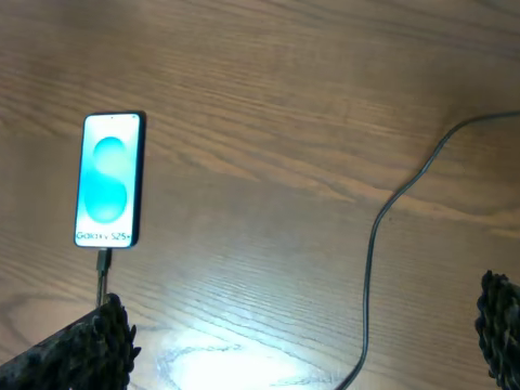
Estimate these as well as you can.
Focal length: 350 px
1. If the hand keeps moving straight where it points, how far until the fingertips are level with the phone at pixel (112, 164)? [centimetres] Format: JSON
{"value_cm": 31.2}
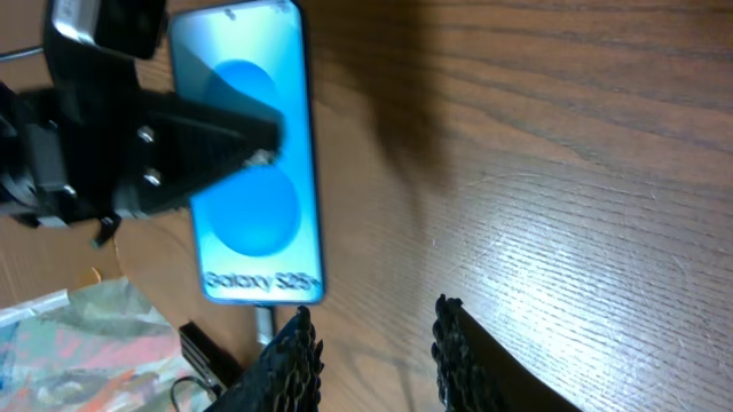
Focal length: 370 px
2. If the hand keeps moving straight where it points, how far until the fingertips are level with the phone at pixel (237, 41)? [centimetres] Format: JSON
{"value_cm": 12.7}
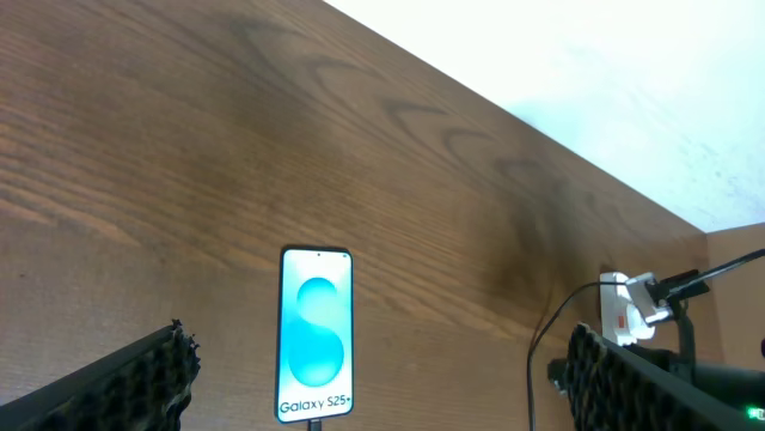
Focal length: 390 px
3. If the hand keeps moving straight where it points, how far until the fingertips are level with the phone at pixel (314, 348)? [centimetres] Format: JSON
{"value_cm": 20.5}
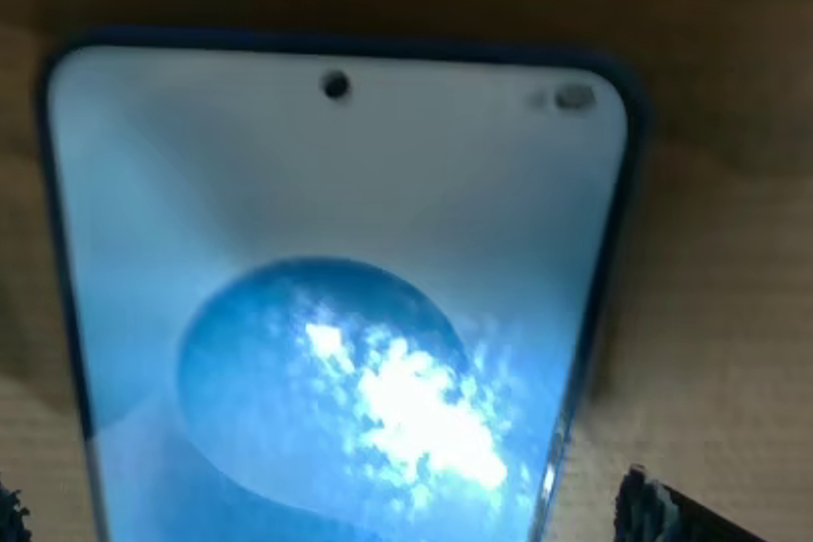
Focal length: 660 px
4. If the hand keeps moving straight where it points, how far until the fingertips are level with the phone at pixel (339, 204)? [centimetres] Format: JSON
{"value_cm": 1.2}
